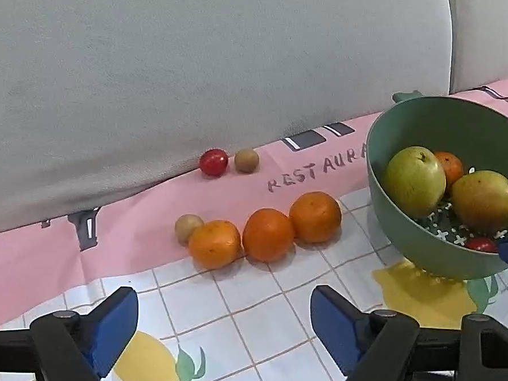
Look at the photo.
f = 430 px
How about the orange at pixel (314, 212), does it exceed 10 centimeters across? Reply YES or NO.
NO

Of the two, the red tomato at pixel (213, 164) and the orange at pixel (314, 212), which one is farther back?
red tomato

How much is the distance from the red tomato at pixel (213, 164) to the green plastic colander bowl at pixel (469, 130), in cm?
28.2

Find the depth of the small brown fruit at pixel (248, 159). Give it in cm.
45.9

